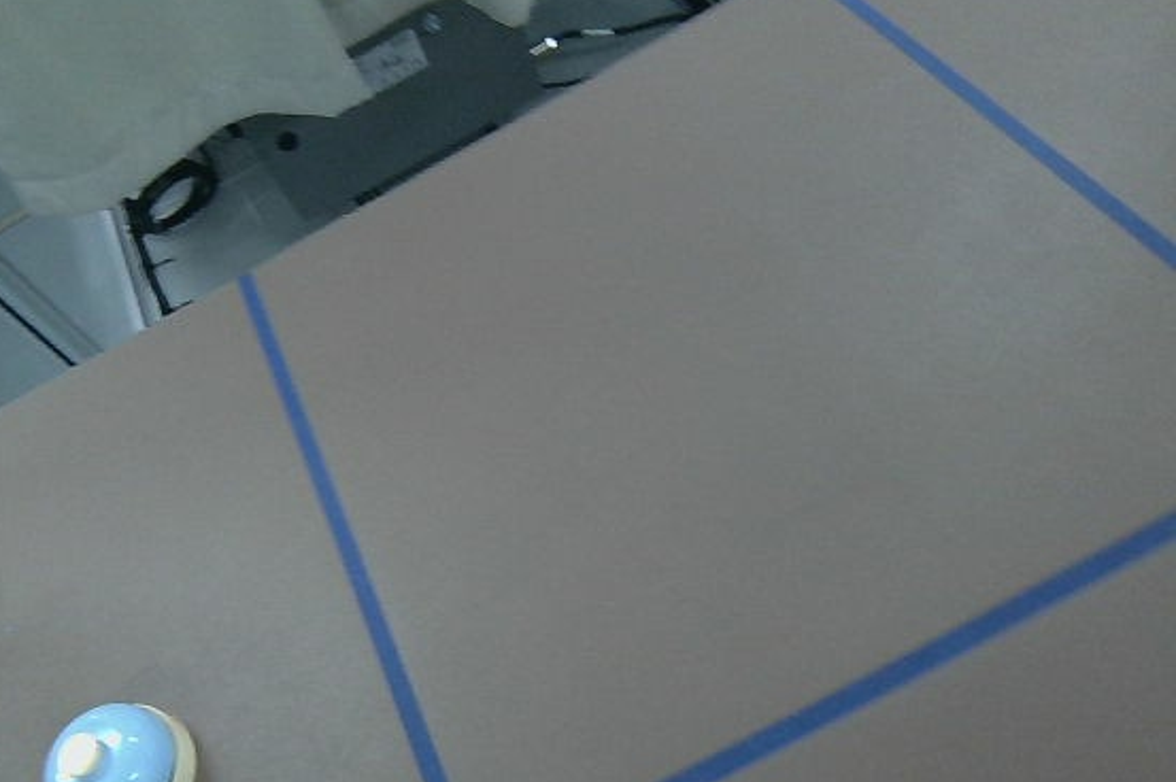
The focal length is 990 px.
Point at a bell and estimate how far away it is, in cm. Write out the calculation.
Position in the image: (120, 776)
Endpoints: (43, 778), (196, 778)
Span in the image = 196 - 43 = 153 px
Actual span ≈ 6.4 cm
Distance = focal length · actual span / span in the image = 990 · 6.4 / 153 = 41.4 cm
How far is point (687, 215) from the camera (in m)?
0.561
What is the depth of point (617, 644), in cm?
42.3
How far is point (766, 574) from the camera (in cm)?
41.9
